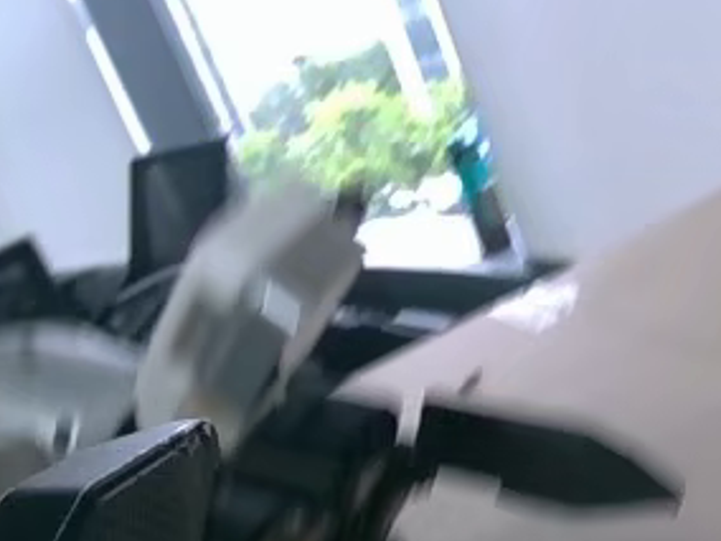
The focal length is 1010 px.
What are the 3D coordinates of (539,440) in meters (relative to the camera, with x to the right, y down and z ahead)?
(0.048, 0.045, 0.262)

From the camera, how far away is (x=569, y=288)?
22.08 inches

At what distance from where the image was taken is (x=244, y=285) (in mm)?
221

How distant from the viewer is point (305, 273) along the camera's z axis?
22.7cm

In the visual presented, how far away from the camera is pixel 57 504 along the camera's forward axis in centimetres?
7.6

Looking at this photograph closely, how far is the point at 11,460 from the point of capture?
266mm

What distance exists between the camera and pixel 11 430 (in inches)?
10.53

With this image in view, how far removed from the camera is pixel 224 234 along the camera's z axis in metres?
0.231

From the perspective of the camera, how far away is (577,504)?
0.838ft

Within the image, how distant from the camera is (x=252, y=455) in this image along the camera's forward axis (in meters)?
0.239
